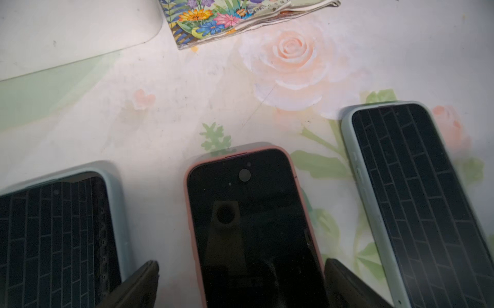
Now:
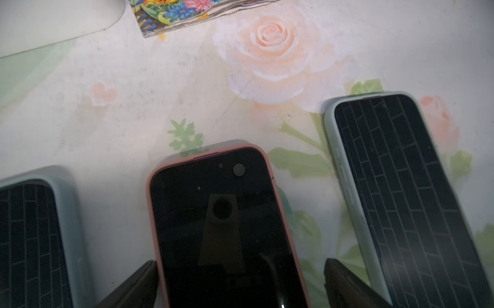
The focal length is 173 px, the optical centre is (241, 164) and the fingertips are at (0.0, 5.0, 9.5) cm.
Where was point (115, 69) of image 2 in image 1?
[154, 77]
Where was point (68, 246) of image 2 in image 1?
[117, 230]
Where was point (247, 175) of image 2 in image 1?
[272, 174]
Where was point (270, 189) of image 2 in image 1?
[293, 187]
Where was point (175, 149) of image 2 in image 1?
[206, 149]
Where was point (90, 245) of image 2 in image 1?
[134, 232]
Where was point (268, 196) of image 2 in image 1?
[291, 194]
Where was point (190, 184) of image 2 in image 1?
[221, 180]
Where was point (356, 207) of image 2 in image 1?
[373, 207]
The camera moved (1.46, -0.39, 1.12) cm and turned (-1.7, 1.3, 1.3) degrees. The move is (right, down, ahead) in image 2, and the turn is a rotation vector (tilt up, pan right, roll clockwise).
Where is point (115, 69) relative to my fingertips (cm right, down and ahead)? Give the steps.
In image 1: (154, 77)
Lens distortion: small
Corrected for the turn = (154, 77) rotated by (1.7, -1.3, -1.3) degrees = (146, 71)
Parallax in x = 146 - 115 = 31 px
Pixels from centre = 146 - 241 = -95 px
Depth = (focal length × move right - pixels from centre × move ahead) / parallax = (173 × 1.46 - (-95) × 1.12) / 31 = (252.58 - (-106.4)) / 31 = 358.98 / 31 = 11.6 cm
Right of the camera ≈ -8.4 cm
Down from the camera ≈ -6.0 cm
Offset = (right, down, depth) - fingertips = (-8.4, -6.0, 11.6) - (0.0, 5.0, 9.5) = (-8.4, -11.0, 2.1) cm
Between the fingers? no
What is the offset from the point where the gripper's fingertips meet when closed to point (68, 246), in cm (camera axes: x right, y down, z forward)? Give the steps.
In image 1: (117, 230)
Lens distortion: small
Corrected for the turn = (117, 230) rotated by (1.7, -1.3, -1.3) degrees = (114, 228)
Parallax in x = 114 - 68 = 46 px
Pixels from centre = 114 - 241 = -127 px
Depth = (focal length × move right - pixels from centre × move ahead) / parallax = (173 × 1.46 - (-127) × 1.12) / 46 = (252.58 - (-142.24)) / 46 = 394.82 / 46 = 8.6 cm
Right of the camera ≈ -8.6 cm
Down from the camera ≈ 3.8 cm
Offset = (right, down, depth) - fingertips = (-8.6, 3.8, 8.6) - (0.0, 5.0, 9.5) = (-8.6, -1.2, -0.9) cm
Between the fingers? no
